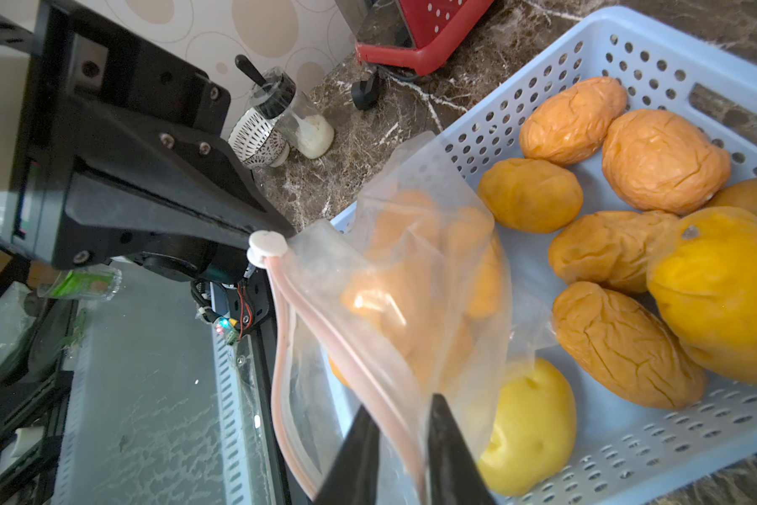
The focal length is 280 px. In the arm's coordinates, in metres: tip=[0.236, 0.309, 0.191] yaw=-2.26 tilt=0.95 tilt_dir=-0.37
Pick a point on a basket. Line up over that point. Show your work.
Basket: pixel (643, 451)
Where the gripper would land: (404, 412)
Error right in the picture ≈ 0.091 m
Error up in the picture ≈ -0.022 m
Picture right, in the arm's axes = (cos(yaw), sin(yaw)) = (cos(-2.26), sin(-2.26)) = (-0.636, -0.772)
Picture up, in the arm's axes = (-sin(yaw), cos(yaw)) = (0.772, -0.636)
Move = error right × picture right + error up × picture up = 0.091 × (-0.636, -0.772) + (-0.022) × (0.772, -0.636) = (-0.075, -0.056) m
Target = tip + move = (0.236, 0.309) + (-0.075, -0.056) = (0.161, 0.253) m
Distance to move = √((-0.075)² + (-0.056)²) = 0.094 m
Already lined up (within 0.02 m)? 0.094 ≥ 0.02, so no
